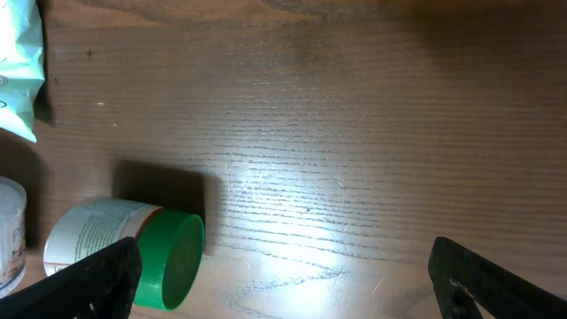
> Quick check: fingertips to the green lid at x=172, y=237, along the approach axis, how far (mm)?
73 millimeters in the pointing direction.
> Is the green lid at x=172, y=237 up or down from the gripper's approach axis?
You'd move down.
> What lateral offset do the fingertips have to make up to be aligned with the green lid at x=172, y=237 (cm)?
7 centimeters to the left, approximately.
